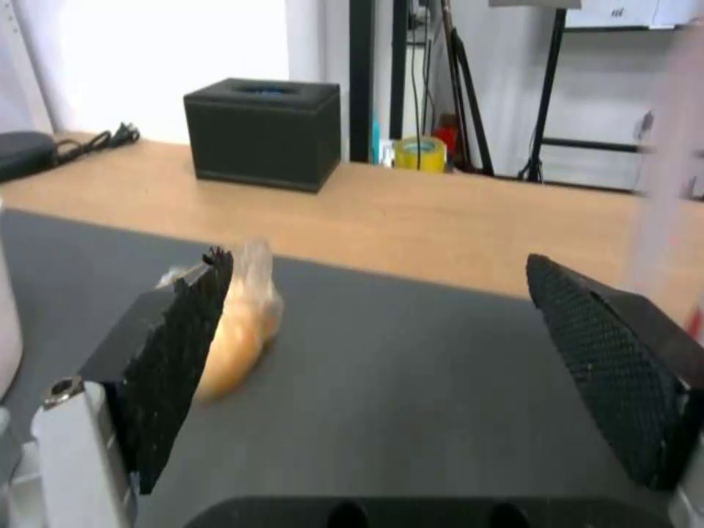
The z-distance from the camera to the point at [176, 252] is 0.391 m.
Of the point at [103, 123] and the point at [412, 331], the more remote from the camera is the point at [103, 123].
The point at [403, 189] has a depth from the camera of 0.514 m.
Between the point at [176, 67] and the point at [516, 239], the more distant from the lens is the point at [176, 67].
